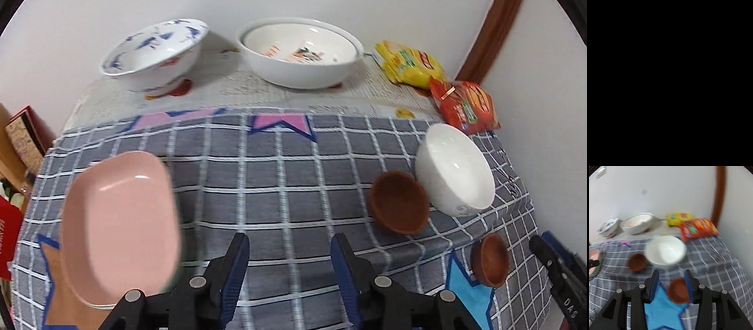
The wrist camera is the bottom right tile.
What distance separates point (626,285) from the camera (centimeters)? 19.9 cm
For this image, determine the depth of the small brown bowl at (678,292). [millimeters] 183 mm
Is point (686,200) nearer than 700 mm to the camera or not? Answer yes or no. yes
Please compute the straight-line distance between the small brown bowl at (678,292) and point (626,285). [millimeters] 165 mm
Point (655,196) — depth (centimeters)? 40.2 cm
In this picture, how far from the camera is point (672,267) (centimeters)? 24.6 cm
